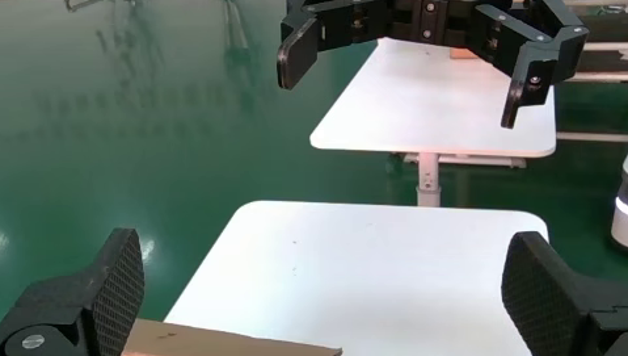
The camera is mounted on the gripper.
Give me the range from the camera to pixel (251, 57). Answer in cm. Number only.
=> 425.5
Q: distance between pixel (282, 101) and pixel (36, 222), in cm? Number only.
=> 158.6
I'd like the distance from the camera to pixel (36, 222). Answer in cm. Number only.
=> 252.8
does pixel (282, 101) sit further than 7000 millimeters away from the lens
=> nope
